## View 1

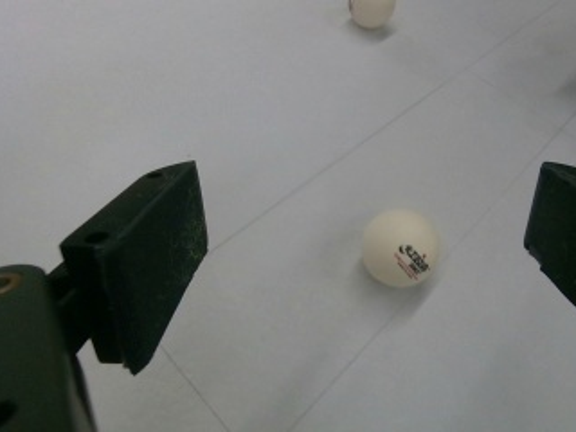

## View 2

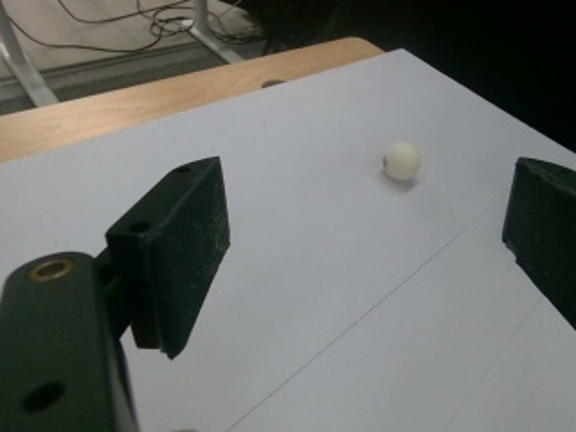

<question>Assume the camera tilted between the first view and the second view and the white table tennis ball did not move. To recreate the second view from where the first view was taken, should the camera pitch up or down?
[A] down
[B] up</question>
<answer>A</answer>
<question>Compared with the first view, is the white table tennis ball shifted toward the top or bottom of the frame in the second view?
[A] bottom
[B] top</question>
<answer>B</answer>
